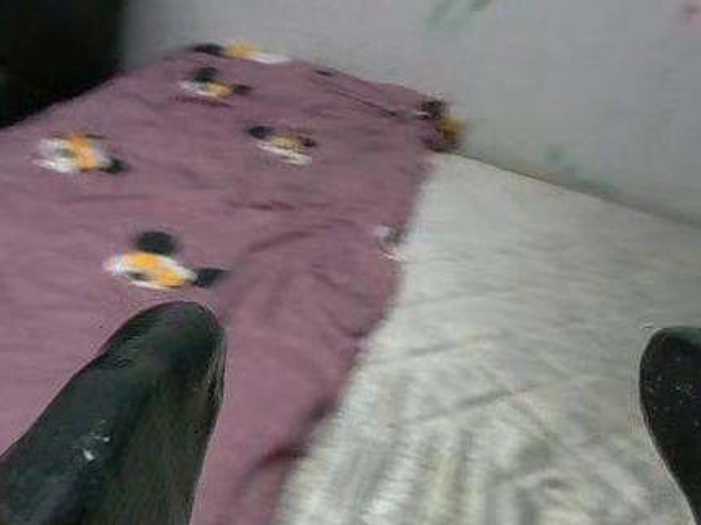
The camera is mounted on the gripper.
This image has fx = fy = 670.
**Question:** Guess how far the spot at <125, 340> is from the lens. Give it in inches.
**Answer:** 3.4 in

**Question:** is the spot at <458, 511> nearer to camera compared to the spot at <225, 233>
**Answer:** yes

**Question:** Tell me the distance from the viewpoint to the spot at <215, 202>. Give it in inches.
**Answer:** 37.7 in

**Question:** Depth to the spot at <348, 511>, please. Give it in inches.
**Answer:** 22.0 in

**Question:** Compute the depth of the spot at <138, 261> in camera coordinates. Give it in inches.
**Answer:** 31.7 in

